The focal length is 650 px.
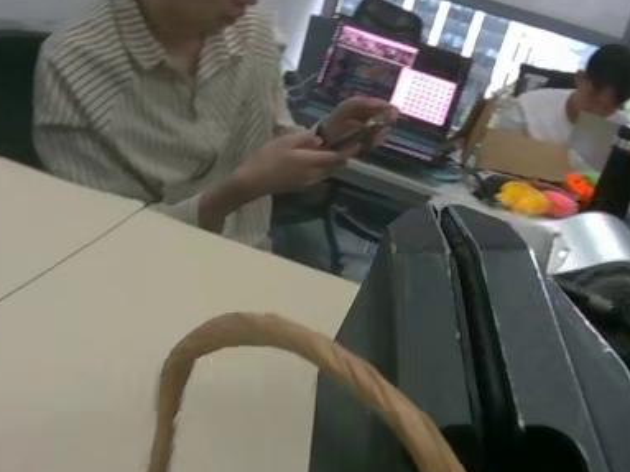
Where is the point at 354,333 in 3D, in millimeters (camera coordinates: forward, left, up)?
(78, -5, -11)

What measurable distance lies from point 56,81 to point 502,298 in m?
0.940

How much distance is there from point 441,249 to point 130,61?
0.915 meters

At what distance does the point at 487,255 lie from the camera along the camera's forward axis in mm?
76

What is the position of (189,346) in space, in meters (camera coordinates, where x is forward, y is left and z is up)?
(0.084, 0.015, -0.014)

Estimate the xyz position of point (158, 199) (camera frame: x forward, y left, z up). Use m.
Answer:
(1.019, 0.239, 0.057)

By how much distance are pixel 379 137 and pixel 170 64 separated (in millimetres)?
324

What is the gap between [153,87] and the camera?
944 mm

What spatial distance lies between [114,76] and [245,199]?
0.257 m

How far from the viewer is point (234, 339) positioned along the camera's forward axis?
74mm

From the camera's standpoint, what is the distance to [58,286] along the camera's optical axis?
1.792ft

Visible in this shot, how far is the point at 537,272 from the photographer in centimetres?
7.5

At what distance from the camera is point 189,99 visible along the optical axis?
38.26 inches

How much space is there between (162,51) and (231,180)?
21.6 centimetres

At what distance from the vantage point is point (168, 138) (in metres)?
0.981

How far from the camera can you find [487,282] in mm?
72

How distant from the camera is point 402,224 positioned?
0.265ft
